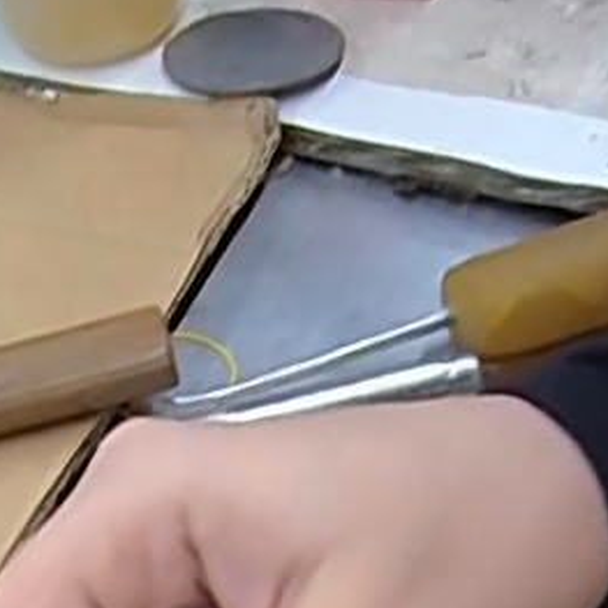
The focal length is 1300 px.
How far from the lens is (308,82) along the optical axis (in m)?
0.41

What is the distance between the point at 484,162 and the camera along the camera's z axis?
0.39 m

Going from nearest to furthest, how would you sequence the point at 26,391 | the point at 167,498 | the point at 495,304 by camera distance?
the point at 167,498, the point at 26,391, the point at 495,304

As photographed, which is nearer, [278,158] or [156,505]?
[156,505]

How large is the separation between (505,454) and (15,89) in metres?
0.29

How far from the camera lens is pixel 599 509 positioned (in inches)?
7.93

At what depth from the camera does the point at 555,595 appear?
19.5cm

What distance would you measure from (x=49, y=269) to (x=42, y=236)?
0.049 feet

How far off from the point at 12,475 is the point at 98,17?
0.590 feet

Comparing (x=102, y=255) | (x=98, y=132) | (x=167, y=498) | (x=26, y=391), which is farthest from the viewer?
(x=98, y=132)

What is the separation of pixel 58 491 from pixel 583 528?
15.0cm

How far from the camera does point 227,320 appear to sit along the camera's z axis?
366 millimetres

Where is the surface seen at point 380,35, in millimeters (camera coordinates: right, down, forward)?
(25, -89, 442)

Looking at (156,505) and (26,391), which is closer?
(156,505)

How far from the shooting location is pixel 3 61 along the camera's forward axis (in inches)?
17.25

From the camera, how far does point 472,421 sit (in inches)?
8.08

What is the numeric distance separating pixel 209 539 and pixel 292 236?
8.34 inches

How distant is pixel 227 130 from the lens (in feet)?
1.34

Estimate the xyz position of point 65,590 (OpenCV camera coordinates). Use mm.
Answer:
(-36, 43, 190)

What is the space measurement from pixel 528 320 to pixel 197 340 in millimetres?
89

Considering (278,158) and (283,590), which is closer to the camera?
(283,590)

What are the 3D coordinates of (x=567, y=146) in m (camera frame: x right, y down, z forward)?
(0.078, -0.046, 0.394)

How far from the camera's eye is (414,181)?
403 millimetres
